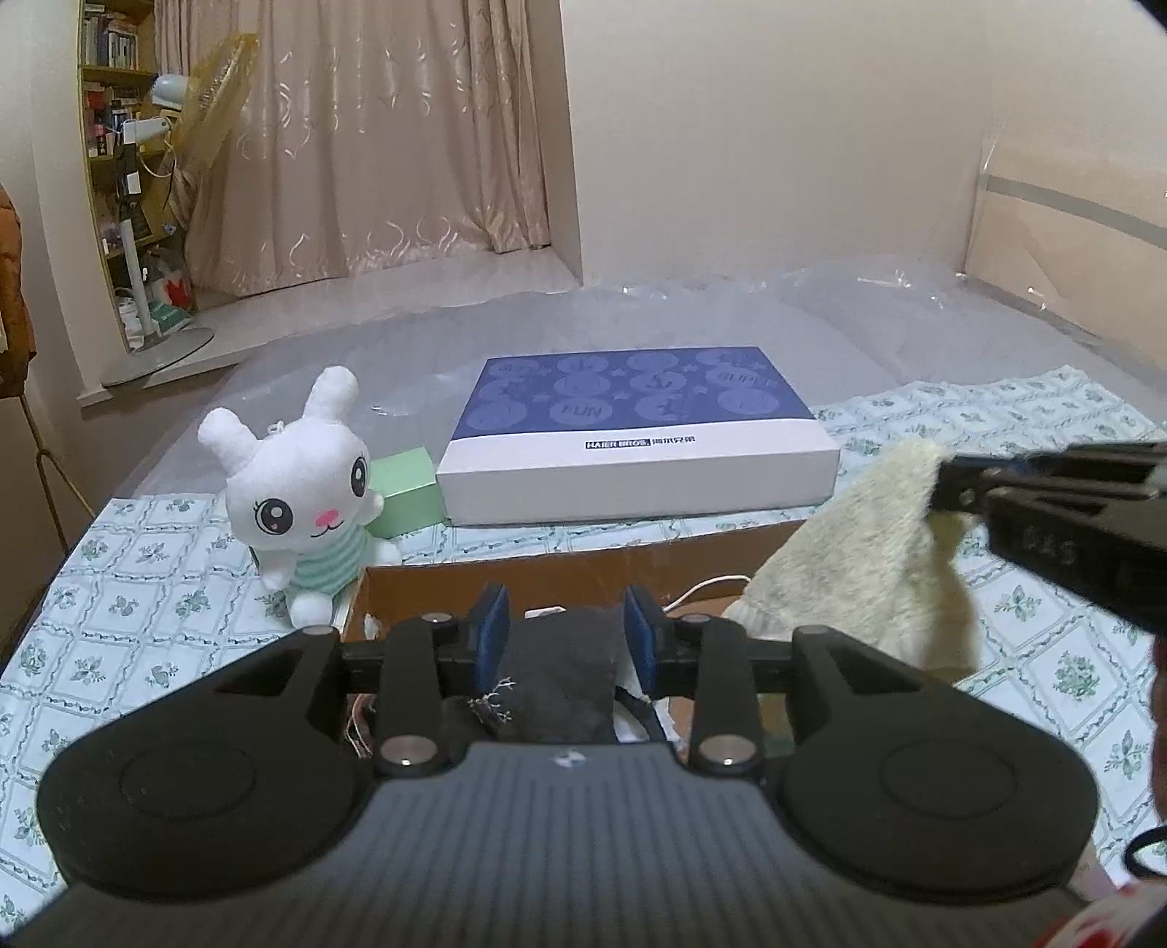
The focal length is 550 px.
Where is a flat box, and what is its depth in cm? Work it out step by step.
Position in the image: (635, 437)
Opposite edges: (449, 442), (823, 426)
Span in pixels = √((823 - 449)² + (442 - 426)²) = 374 px
True span ≈ 35.1 cm
Distance = focal length × true span / span in pixels = 550 × 35.1 / 374 = 51.6 cm
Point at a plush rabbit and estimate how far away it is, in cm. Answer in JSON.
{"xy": [305, 503], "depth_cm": 34.3}
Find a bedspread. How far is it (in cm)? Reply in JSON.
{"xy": [131, 583], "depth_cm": 41.4}
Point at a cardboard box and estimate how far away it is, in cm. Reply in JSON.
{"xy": [553, 583], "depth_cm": 36.5}
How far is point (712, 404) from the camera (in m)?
0.522
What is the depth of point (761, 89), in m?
1.006
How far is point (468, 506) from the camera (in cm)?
47.4
